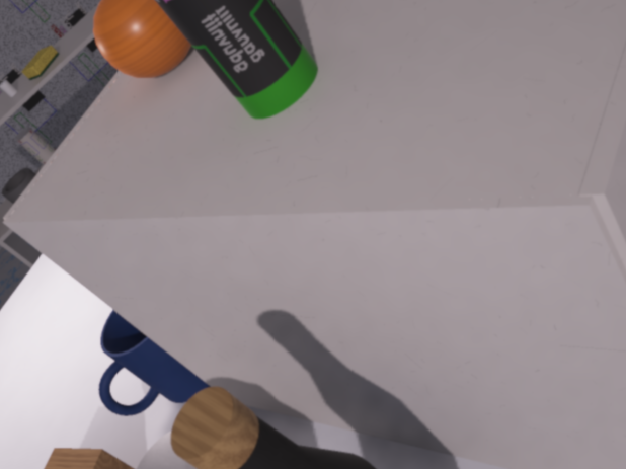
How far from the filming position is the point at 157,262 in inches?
15.76

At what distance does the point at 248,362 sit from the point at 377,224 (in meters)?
0.251

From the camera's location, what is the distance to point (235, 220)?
1.024ft

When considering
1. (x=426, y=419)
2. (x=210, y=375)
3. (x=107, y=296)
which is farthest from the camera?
(x=210, y=375)

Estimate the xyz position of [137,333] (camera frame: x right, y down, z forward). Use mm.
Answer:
(-168, 95, 666)

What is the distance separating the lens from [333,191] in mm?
279

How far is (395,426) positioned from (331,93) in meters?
0.240

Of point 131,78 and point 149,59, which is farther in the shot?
point 131,78

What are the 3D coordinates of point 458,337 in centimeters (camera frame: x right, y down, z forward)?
(6.5, 4.6, 31.3)

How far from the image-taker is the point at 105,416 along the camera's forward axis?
0.696 metres

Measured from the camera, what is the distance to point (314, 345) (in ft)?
1.320

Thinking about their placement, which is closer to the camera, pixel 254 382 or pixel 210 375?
pixel 254 382

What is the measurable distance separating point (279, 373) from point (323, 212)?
0.754 feet

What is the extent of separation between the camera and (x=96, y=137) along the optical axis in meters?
0.468

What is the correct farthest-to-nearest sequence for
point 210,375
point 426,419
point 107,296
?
point 210,375, point 107,296, point 426,419

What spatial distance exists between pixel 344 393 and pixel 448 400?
3.45 inches

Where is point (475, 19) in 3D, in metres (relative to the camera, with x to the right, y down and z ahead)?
(0.070, -0.092, 0.302)

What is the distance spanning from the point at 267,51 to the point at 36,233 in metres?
0.218

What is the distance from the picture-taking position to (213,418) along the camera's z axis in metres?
0.264

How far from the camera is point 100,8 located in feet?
1.438

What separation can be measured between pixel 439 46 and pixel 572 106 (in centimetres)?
8.6

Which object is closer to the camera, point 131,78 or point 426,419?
point 426,419

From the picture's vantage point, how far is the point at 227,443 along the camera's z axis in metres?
0.258
